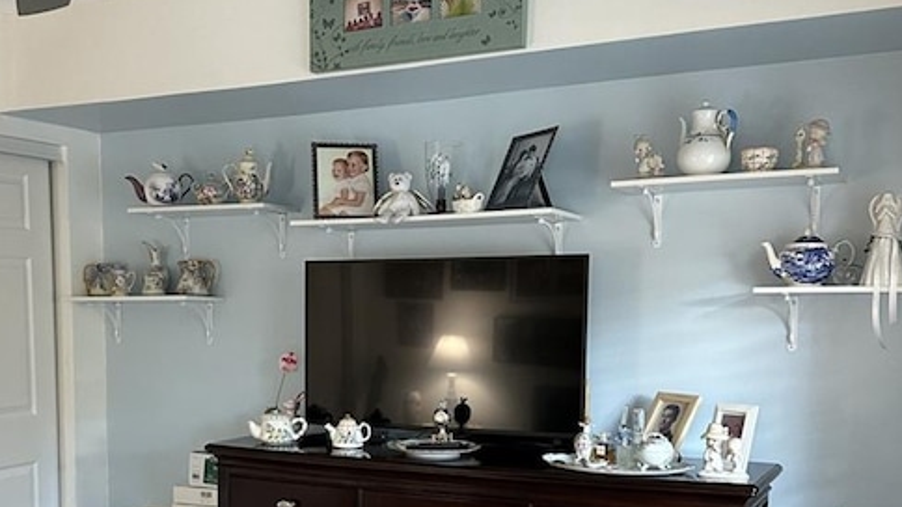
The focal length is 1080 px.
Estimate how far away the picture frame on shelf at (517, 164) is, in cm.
336.3
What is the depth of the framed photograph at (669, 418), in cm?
328.8
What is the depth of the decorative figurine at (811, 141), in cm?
298.6
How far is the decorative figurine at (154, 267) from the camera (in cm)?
420.7
